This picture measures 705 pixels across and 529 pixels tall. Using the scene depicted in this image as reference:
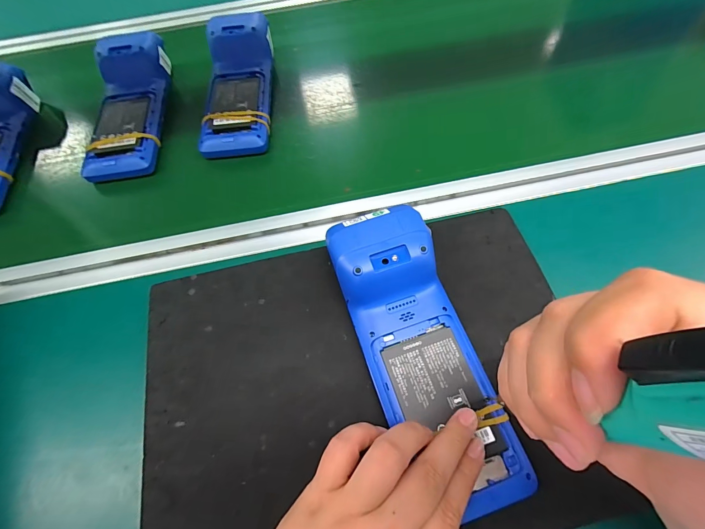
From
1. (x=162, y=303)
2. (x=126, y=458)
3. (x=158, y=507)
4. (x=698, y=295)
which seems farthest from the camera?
(x=162, y=303)

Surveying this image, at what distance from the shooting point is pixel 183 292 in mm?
306

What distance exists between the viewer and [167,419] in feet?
0.85

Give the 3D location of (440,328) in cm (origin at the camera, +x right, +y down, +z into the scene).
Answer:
(6.9, 5.0, 26.3)

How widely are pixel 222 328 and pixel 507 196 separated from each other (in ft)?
1.02

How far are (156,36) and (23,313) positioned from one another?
1.256 feet

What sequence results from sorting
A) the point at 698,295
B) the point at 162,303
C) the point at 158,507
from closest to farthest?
1. the point at 698,295
2. the point at 158,507
3. the point at 162,303

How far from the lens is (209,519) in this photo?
230 mm

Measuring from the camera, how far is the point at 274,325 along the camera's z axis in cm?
29.2

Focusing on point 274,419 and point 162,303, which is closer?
point 274,419

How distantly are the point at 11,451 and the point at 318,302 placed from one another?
27.0 centimetres

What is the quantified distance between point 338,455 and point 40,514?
0.24 m

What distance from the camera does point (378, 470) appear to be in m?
0.18

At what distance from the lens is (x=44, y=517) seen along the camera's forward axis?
0.817 feet

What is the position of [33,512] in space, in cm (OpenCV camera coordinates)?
(-23.7, 18.5, 25.1)

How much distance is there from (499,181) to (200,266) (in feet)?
1.07

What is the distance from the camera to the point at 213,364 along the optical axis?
0.905ft

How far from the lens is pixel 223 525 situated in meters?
0.23

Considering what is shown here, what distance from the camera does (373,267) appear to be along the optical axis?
0.26 m

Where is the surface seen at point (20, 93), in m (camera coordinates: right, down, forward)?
(-0.442, -0.228, 0.448)

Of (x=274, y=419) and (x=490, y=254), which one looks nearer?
(x=274, y=419)

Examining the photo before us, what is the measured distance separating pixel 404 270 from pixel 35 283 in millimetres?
377

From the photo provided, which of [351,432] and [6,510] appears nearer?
[351,432]
